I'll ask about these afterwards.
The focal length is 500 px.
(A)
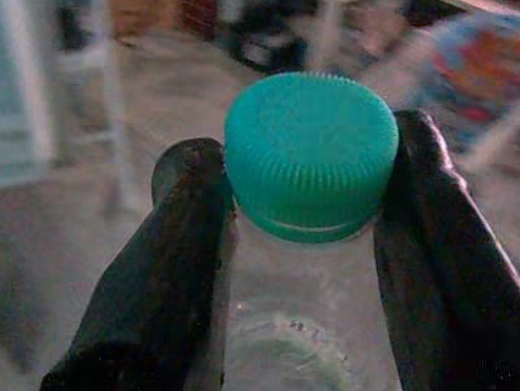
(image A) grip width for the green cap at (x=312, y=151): 2.7 cm
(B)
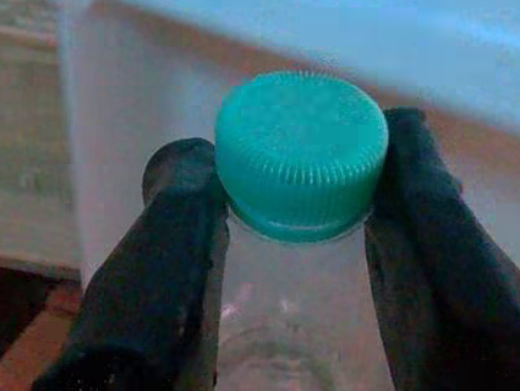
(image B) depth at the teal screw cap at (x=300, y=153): 7.7 cm
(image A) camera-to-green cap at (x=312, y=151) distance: 7.6 cm
